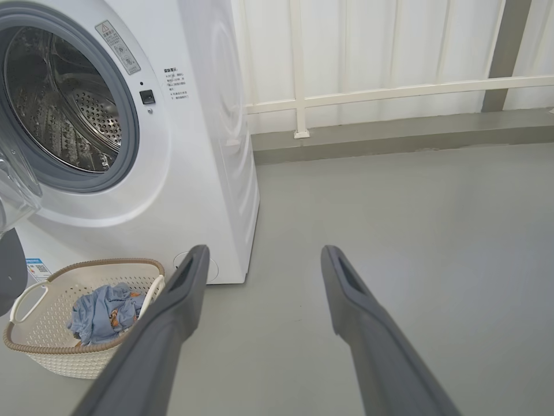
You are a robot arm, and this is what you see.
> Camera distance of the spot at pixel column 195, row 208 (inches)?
21.6 in.
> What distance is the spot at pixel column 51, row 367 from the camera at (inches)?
18.6 in.
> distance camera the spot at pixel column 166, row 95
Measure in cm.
43.2 cm.
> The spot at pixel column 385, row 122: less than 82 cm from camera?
No.
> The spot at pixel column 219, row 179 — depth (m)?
0.514 m.
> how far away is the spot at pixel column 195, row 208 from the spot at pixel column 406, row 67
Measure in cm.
112.0 cm.
